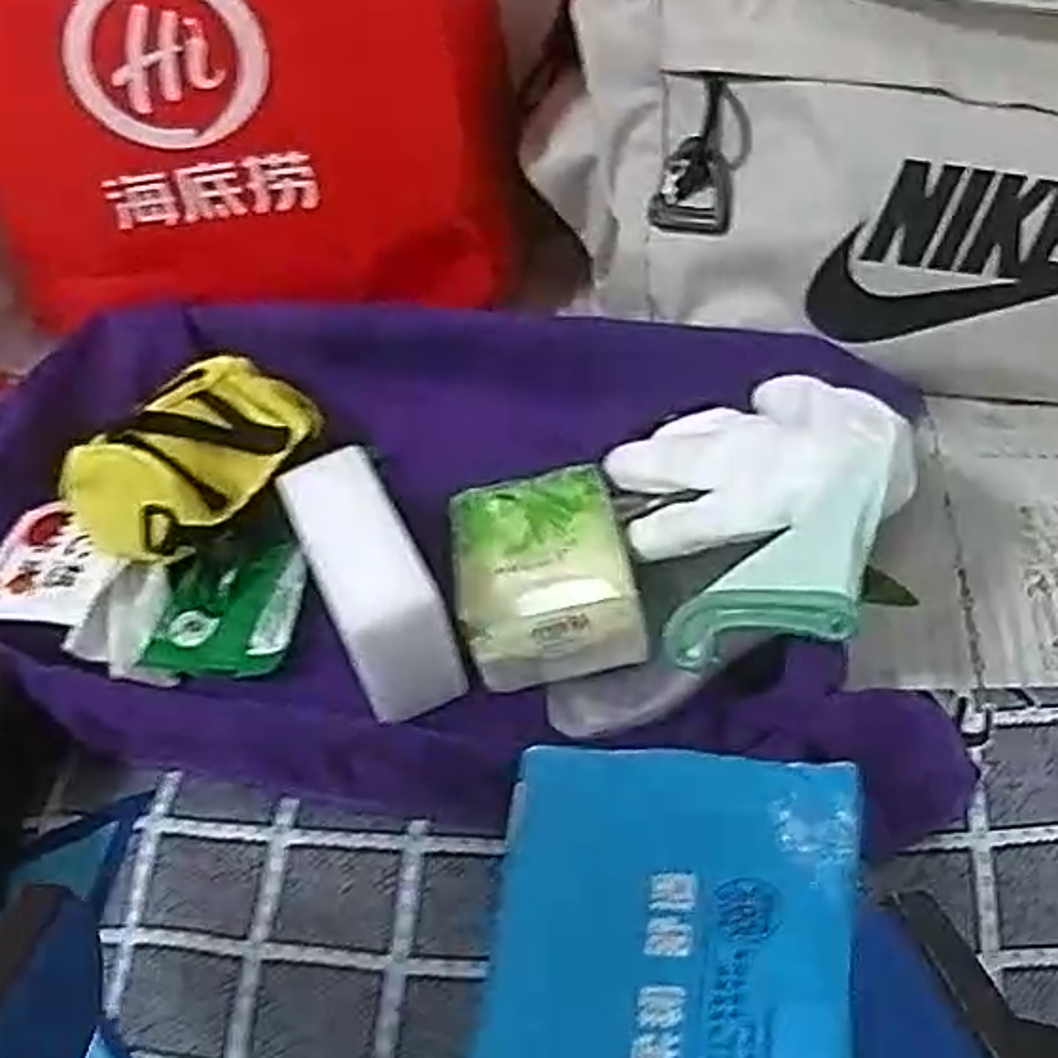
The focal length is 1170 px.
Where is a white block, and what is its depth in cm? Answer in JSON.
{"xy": [370, 585], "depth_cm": 35.0}
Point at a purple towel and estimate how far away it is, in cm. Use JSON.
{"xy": [453, 687], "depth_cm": 37.4}
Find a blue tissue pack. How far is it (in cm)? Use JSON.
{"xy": [652, 1047], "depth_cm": 24.1}
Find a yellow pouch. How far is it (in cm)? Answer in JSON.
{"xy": [180, 453], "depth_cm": 43.0}
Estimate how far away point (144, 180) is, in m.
0.465
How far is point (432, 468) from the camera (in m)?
0.457
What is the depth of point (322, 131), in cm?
44.0
